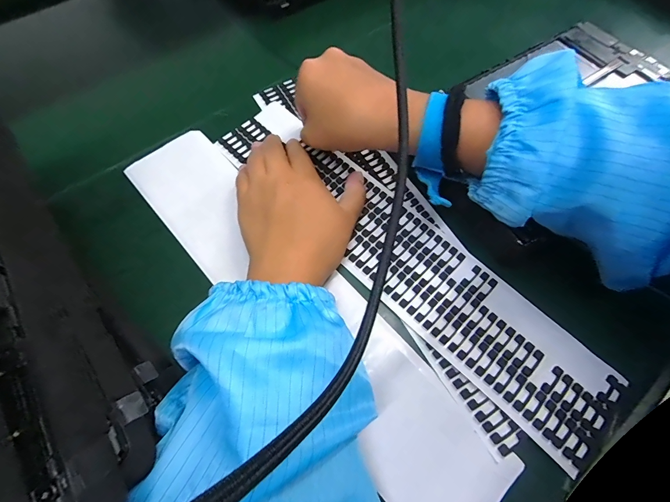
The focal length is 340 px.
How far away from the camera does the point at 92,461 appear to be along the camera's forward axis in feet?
0.376

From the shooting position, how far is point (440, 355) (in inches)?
8.69

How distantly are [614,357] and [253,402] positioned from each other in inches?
9.08

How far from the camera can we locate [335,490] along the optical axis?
0.555 ft

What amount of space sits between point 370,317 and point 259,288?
0.069 m

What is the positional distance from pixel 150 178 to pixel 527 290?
0.302 m

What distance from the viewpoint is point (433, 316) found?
9.01 inches

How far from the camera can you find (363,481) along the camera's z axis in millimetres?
181

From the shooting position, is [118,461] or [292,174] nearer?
[118,461]

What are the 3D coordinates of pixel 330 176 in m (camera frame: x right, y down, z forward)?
(-0.004, -0.061, 0.277)

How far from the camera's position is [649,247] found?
177mm

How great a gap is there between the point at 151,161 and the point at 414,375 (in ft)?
0.871

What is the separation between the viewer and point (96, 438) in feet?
0.400

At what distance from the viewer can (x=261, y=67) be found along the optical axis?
36.8cm

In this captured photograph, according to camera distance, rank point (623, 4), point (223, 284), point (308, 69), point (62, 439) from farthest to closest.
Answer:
point (623, 4) > point (308, 69) > point (223, 284) > point (62, 439)

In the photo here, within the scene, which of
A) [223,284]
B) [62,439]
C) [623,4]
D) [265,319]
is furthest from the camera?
[623,4]

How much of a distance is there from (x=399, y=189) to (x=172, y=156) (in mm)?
210

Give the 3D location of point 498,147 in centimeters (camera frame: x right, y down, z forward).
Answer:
(9.0, -5.7, 18.5)

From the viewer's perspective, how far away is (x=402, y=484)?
0.192m

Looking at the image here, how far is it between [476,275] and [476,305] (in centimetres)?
2.2

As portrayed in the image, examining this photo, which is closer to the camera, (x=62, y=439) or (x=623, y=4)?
(x=62, y=439)

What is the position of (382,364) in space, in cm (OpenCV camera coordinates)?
(3.1, 7.3, 21.9)

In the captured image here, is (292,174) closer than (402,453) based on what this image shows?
No
